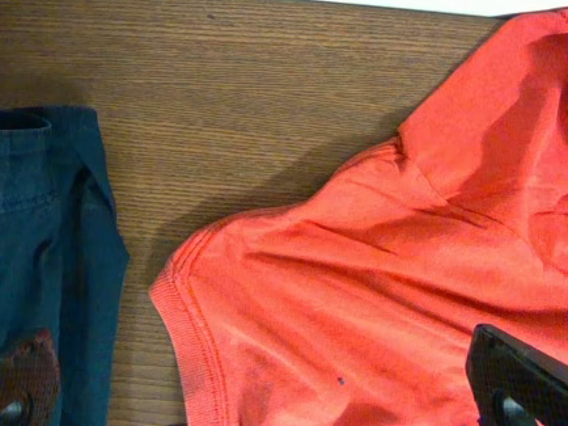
> Measuring x from the photo's centre, increasing to the left, is the navy garment at pixel (x=7, y=167)'s horizontal error positive or negative?
positive
> For a person standing where the camera is and facing the same way, which hand, right or left, is nearer to the navy garment at pixel (x=7, y=167)?
left
